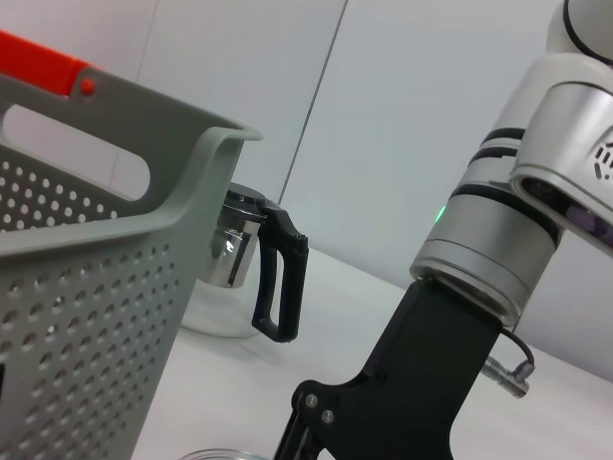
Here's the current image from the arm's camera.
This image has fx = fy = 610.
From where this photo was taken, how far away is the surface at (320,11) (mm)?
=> 824 millimeters
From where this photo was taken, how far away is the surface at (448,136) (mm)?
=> 837 millimeters
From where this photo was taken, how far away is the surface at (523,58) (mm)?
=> 793 millimeters
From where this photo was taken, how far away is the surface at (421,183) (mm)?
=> 858 millimeters
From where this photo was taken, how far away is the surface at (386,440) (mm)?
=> 269 millimeters
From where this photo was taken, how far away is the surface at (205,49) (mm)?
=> 648 millimeters
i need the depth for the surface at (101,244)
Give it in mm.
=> 205 millimeters
